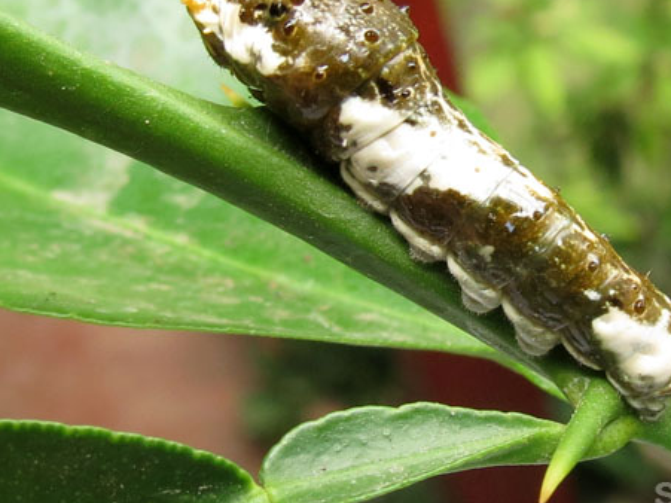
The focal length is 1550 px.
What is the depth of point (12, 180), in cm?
12.6
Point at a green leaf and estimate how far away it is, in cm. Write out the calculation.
Pixel: (395, 451)
Edge pixels: (261, 475), (561, 427)
Size in pixels = √((561 - 261)² + (475 - 427)²) = 304 px
Actual size ≈ 1.9 cm
Depth = focal length × actual size / size in pixels = 1550 × 1.9 / 304 = 9.7 cm
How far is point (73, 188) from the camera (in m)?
0.127
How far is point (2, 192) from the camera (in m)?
0.125
